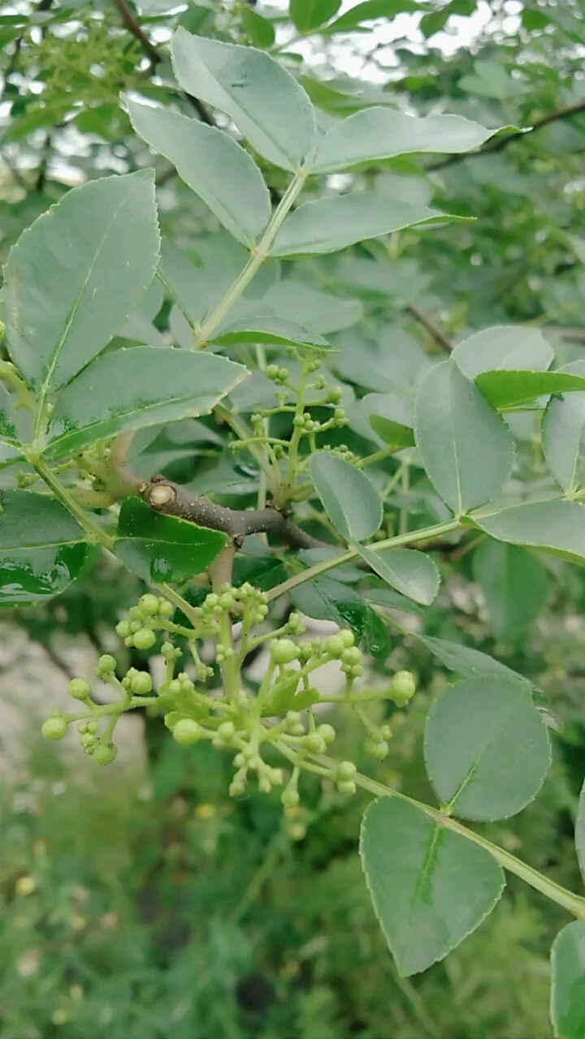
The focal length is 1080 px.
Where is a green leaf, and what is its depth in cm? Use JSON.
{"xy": [136, 394], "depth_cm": 22.2}
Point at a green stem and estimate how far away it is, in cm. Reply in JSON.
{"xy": [355, 555], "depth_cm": 26.5}
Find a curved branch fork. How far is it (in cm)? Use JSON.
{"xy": [223, 515], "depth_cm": 26.9}
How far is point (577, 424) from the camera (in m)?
0.281
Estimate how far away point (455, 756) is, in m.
0.261
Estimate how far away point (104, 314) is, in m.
0.228
